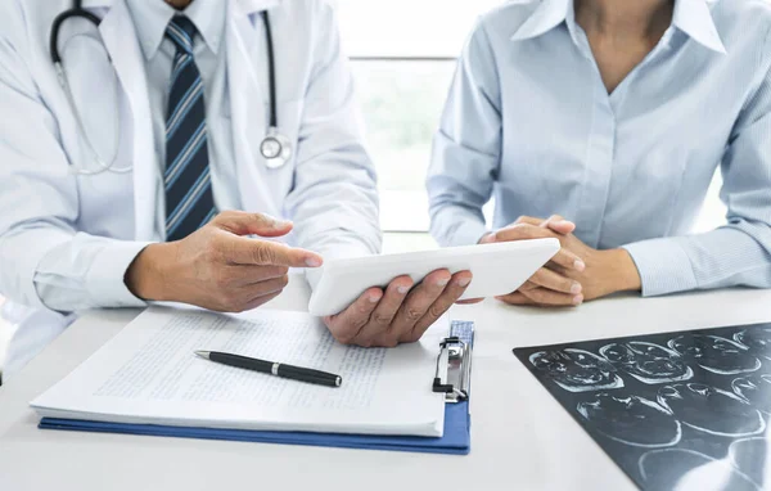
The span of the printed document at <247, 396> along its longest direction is 32 cm.
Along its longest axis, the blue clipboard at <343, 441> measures 31 cm.
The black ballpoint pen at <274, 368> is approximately 1 cm in width.
